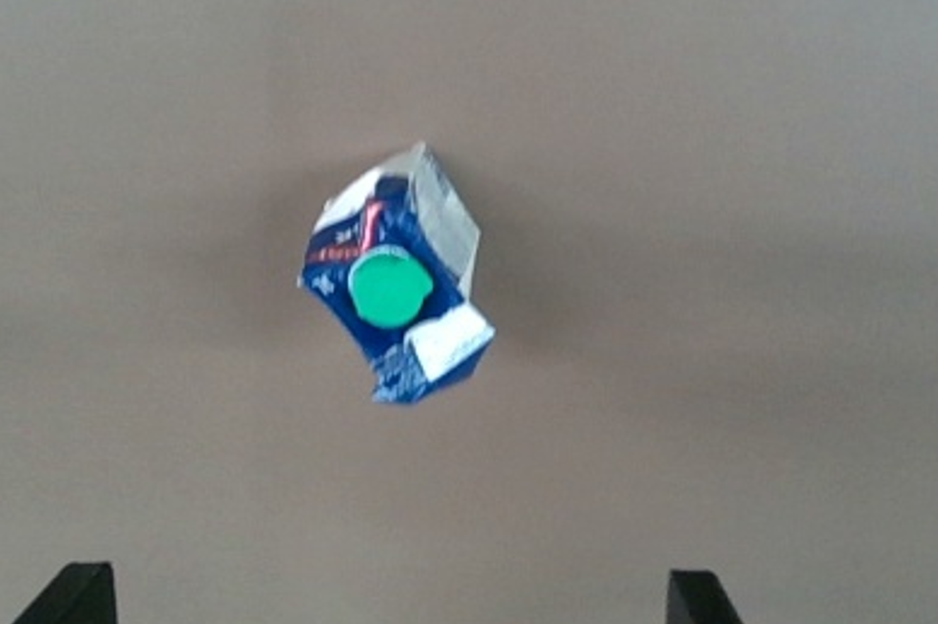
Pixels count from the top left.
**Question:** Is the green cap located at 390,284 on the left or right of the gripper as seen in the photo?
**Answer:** left

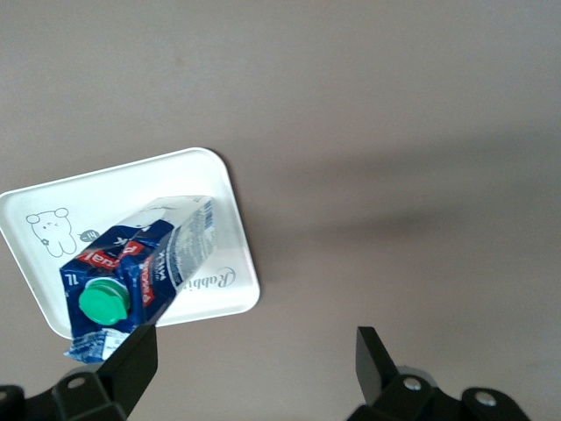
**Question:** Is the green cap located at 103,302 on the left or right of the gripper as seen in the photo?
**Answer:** left

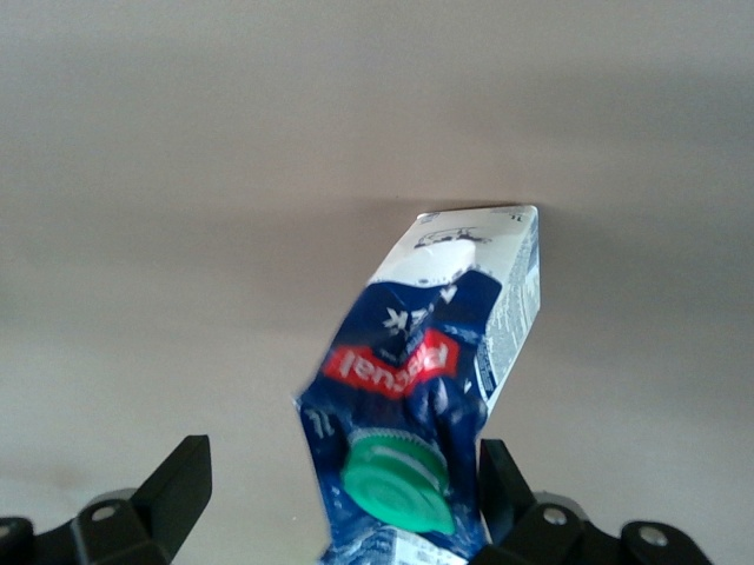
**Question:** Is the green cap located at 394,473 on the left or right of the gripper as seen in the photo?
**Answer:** right

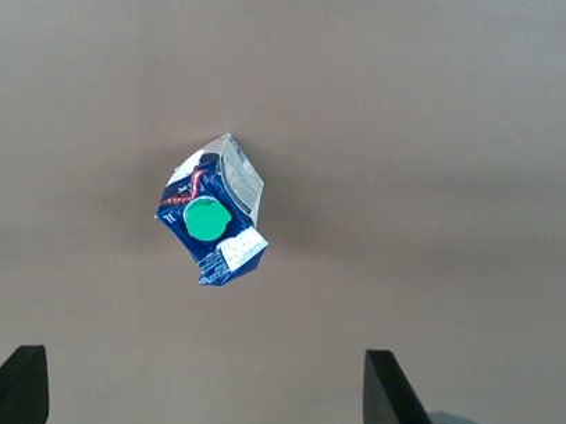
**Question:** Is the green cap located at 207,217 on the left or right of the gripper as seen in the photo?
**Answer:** left

